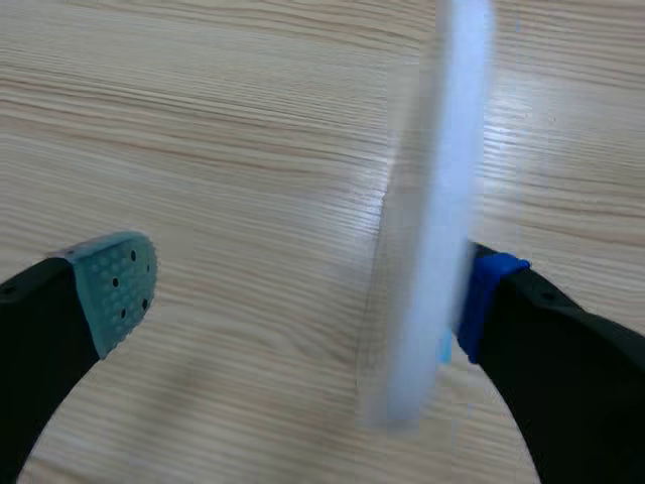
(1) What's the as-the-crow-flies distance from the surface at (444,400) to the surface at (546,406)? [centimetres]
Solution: 11.2 cm
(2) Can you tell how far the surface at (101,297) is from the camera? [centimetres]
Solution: 9.9 cm
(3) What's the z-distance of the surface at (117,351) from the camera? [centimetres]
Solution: 20.1 cm
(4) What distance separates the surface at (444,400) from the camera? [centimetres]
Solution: 18.2 cm
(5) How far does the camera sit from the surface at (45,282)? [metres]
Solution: 0.084 m
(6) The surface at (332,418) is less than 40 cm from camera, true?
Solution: yes
